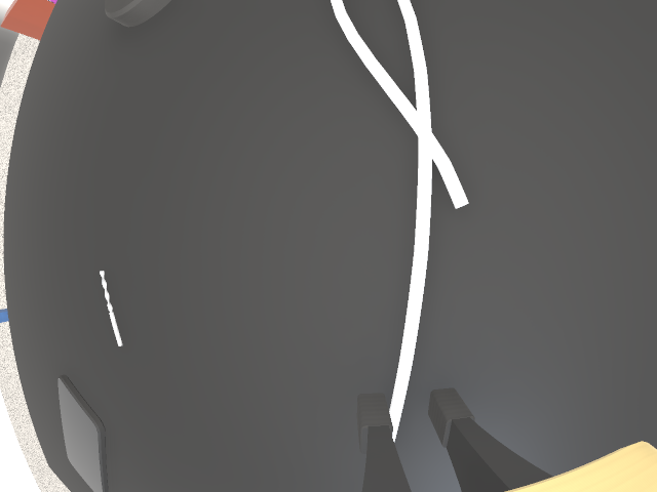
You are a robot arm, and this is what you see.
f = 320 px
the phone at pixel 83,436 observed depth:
19.1 centimeters
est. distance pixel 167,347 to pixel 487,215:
16.3 centimeters
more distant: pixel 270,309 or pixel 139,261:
Pixel 139,261
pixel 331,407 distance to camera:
12.2 centimeters
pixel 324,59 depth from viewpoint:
11.7 centimeters
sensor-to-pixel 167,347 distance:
15.1 centimeters
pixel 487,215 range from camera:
10.1 centimeters
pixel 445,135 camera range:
10.4 centimeters
